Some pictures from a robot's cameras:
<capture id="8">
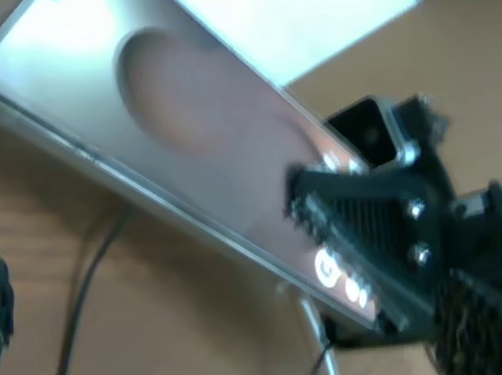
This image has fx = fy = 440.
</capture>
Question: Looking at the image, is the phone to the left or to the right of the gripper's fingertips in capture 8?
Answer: left

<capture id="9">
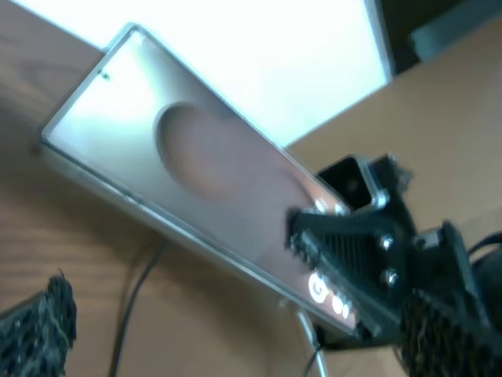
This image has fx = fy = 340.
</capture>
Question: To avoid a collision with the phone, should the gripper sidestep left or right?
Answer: right

